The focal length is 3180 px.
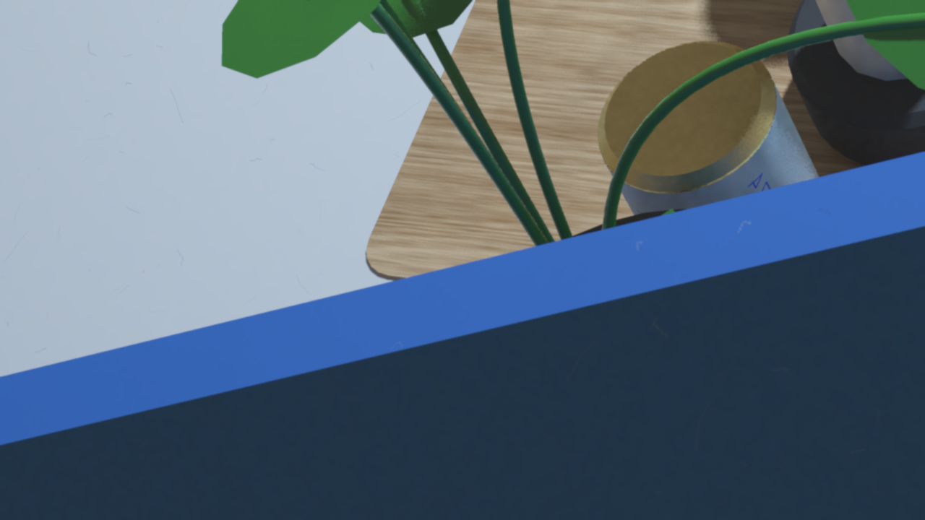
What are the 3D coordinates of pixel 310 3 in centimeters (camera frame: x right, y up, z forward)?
(-3.9, 6.5, 80.7)

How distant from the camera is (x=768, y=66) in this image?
50.40 inches

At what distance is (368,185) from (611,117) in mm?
215

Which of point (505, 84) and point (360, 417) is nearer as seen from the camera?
point (360, 417)

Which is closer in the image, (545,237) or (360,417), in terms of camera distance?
(360,417)

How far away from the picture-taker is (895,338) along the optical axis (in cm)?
72.3

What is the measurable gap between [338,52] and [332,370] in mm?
657

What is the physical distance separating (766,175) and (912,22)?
10.75 inches

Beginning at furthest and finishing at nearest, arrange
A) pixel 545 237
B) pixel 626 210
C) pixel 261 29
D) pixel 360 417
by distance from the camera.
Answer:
pixel 626 210
pixel 545 237
pixel 261 29
pixel 360 417

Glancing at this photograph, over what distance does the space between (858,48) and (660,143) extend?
0.122 meters

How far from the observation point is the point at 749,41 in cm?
129.1

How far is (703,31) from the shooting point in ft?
4.276

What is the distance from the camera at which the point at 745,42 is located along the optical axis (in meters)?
1.292

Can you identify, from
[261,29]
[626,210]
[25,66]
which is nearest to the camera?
[261,29]

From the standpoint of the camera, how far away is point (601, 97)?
130.3 centimetres

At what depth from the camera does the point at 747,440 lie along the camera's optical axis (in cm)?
75.6

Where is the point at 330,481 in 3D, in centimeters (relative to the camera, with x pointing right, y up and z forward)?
(-3.2, -5.3, 76.6)

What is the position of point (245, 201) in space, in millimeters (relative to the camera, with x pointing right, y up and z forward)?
(-92, 25, 1345)

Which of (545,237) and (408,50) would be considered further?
(545,237)

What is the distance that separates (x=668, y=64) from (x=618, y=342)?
42.4cm

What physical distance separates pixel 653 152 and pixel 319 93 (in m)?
0.283

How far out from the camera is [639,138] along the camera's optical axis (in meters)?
0.915

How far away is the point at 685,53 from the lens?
44.71 inches
